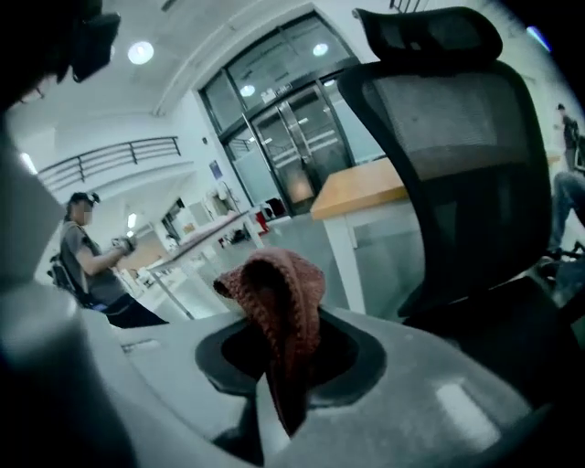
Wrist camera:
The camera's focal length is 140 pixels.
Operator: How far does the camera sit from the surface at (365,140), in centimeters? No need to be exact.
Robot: Estimated at 202 cm.
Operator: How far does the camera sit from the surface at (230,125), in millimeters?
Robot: Somewhere near 2457 mm.
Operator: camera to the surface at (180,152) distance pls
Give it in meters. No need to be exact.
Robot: Roughly 2.85 m.
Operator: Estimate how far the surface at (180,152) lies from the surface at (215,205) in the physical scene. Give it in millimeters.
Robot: Estimated: 2133 mm.
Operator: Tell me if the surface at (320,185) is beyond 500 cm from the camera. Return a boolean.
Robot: False
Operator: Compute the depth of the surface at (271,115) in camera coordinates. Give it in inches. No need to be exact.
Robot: 88 in or so.
